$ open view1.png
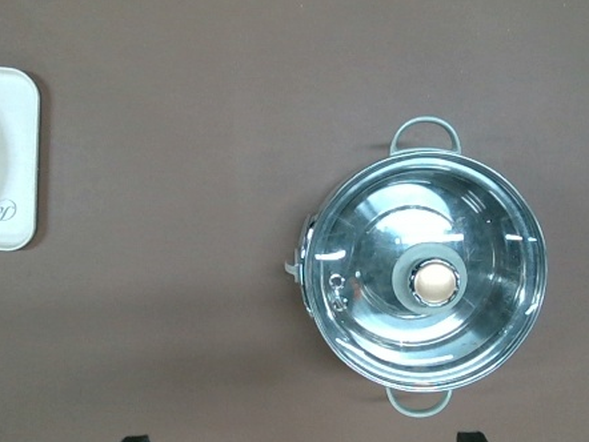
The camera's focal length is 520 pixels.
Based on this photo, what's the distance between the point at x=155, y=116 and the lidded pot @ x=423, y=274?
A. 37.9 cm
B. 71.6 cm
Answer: A
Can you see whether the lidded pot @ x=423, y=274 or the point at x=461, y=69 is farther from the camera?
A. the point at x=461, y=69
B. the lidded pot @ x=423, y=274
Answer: A
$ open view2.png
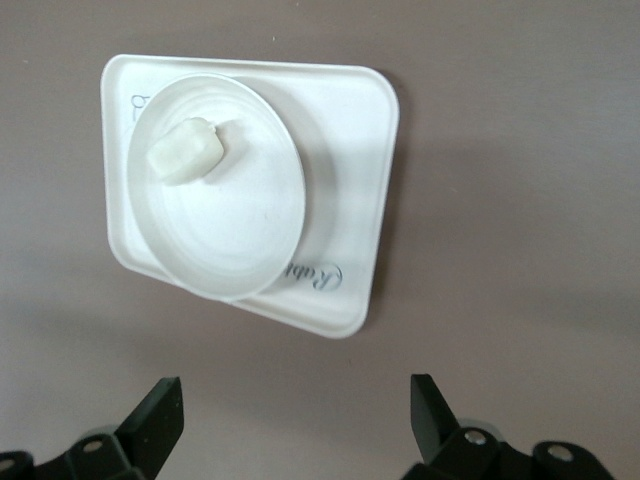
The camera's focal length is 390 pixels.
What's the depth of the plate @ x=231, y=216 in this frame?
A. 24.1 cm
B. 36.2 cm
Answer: B
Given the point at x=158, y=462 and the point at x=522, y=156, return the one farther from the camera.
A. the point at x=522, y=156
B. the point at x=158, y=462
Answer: A
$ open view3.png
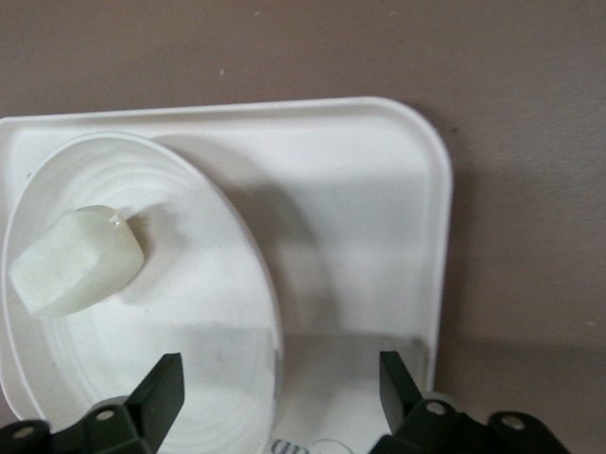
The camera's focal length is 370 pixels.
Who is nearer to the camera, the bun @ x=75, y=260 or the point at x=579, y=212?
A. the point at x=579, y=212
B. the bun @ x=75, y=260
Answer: A
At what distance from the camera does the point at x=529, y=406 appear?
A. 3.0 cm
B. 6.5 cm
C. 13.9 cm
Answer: C
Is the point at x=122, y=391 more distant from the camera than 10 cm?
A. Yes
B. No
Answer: A
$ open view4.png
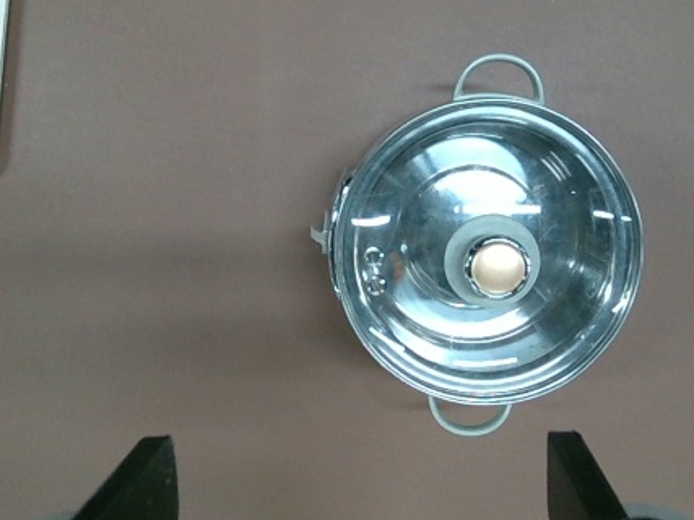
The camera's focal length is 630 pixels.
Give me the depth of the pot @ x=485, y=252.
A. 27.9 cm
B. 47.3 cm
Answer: B
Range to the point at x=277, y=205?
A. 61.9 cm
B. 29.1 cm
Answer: A
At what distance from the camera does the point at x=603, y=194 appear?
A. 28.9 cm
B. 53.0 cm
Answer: B
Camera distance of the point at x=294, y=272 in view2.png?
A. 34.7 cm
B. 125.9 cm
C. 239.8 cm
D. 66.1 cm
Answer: A
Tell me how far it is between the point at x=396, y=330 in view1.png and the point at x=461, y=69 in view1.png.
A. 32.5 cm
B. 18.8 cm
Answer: A
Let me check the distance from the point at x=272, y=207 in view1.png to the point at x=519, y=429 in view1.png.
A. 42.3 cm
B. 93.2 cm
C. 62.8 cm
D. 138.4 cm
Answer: A
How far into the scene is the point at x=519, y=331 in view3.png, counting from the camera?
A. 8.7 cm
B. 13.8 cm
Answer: B
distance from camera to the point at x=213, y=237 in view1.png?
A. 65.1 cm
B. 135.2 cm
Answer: A
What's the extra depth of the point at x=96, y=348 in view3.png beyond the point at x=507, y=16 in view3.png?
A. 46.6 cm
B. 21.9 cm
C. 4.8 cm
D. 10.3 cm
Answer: D
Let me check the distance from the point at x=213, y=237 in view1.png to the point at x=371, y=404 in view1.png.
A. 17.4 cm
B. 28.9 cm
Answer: B
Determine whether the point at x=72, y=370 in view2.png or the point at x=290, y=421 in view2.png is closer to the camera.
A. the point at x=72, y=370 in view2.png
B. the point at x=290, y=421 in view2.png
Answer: B
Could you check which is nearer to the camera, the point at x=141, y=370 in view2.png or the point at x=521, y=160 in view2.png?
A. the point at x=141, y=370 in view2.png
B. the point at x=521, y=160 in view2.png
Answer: B
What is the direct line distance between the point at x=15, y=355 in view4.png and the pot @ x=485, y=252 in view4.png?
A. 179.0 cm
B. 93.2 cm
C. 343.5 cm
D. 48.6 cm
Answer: D
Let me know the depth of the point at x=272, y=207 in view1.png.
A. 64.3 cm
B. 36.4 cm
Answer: A
